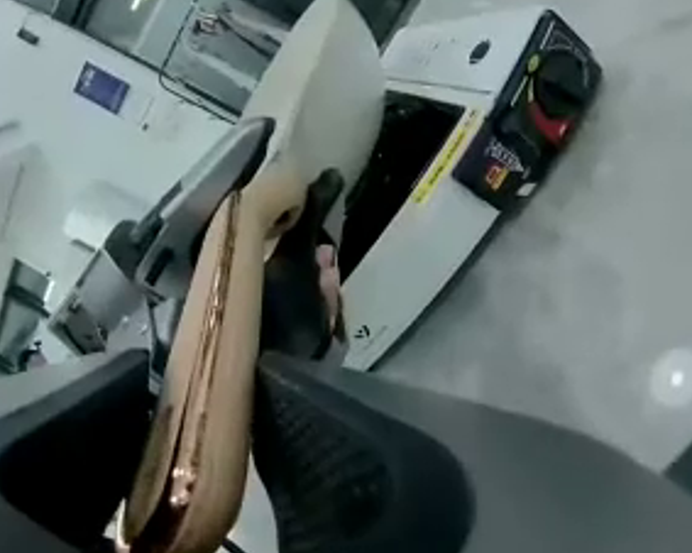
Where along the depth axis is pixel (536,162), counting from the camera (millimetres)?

268mm

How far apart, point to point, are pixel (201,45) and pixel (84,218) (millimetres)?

1667mm

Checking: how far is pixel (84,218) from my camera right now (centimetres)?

238.5cm

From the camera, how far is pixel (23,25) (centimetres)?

168.8cm

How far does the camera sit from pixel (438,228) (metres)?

0.286m

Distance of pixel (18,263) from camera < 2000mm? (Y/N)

N

